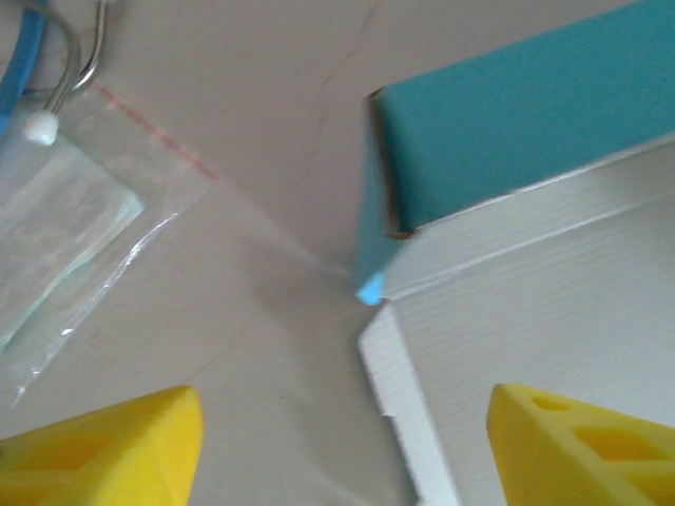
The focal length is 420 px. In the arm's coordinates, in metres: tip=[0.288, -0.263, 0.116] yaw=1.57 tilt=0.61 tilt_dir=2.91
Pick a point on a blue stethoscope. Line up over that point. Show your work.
Blue stethoscope: at (40, 129)
Going straight down, the gripper lands at: (312, 360)
Error right in the picture ≈ -0.111 m
Error up in the picture ≈ 0.097 m
Picture right, in the arm's axes = (cos(yaw), sin(yaw)) = (cos(1.57), sin(1.57)) = (0.001, 1.000)
Picture up, in the arm's axes = (-sin(yaw), cos(yaw)) = (-1.000, 0.001)
Move = error right × picture right + error up × picture up = -0.111 × (0.001, 1.000) + 0.097 × (-1.000, 0.001) = (-0.097, -0.111) m
Goal = tip + move = (0.288, -0.263) + (-0.097, -0.111) = (0.191, -0.374) m
Length of the move = √((-0.097)² + (-0.111)²) = 0.147 m
Lined up before the move (within 0.02 m)? 0.147 ≥ 0.02, so no
